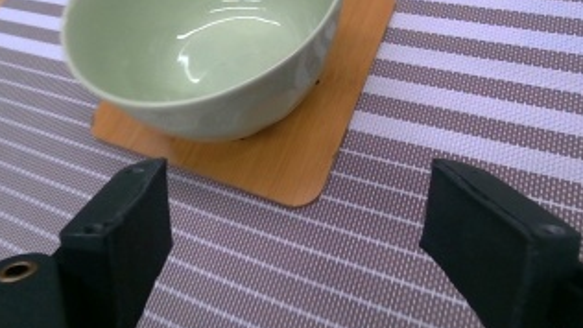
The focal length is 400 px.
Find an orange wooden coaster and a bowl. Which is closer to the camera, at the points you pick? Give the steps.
Orange wooden coaster: pixel (275, 164), depth ≈ 19.3 cm
Bowl: pixel (202, 17), depth ≈ 23.0 cm
Comparison: 19.3 < 23.0
Closer to the camera: orange wooden coaster
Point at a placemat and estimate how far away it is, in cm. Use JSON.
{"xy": [305, 293], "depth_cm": 16.7}
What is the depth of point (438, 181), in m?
0.095
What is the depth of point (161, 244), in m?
0.094
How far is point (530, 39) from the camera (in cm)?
19.7
